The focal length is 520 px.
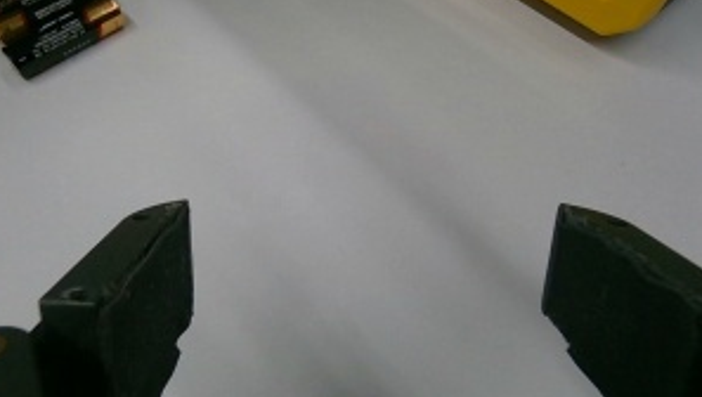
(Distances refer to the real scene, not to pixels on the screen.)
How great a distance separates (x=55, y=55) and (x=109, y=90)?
30 millimetres

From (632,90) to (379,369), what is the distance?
16.0 centimetres

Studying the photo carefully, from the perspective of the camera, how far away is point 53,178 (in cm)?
18.3

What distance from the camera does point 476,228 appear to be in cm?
18.0

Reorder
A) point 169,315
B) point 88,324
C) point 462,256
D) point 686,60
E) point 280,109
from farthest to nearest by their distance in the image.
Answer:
1. point 686,60
2. point 280,109
3. point 462,256
4. point 169,315
5. point 88,324

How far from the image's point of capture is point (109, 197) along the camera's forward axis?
0.180 meters

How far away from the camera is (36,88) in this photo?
8.09 inches

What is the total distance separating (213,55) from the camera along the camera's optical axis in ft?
0.718

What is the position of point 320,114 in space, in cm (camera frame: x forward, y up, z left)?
(20.4, 3.3, 1.2)

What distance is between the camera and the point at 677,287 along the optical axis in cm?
7.3

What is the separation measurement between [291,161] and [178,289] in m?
0.109

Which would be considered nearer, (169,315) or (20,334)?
(20,334)

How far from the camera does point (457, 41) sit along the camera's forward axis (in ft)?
0.752

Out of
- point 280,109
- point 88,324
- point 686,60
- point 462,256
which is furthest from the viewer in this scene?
point 686,60

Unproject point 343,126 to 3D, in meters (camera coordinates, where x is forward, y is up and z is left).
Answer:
(0.201, 0.028, 0.003)

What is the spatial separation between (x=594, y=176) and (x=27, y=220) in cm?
20.5

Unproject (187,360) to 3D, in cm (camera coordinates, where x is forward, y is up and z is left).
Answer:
(15.1, -4.9, 4.9)

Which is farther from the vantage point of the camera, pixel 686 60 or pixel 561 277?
pixel 686 60

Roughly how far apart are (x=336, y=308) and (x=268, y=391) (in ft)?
0.106

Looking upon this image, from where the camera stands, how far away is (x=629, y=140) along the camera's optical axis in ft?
0.676

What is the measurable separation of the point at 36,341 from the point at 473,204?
14.9cm

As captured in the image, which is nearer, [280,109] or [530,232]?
[530,232]

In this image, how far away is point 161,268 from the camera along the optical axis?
0.259 ft
